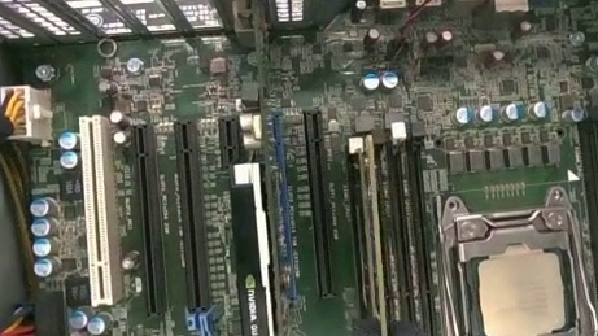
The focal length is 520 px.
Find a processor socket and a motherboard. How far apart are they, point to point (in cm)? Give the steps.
Processor socket: at (519, 310), depth ≈ 25.5 cm
Motherboard: at (445, 174), depth ≈ 26.3 cm
Gap in the image plane ≈ 7.7 cm
Depth gap = 26.3 − 25.5 = 0.8 cm
Distance = √(gap in the image plane² + depth gap²) = √(7.7² + 0.8²) = 7.7 cm
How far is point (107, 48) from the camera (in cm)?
24.9
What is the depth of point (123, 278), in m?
0.241
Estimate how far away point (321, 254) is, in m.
0.253
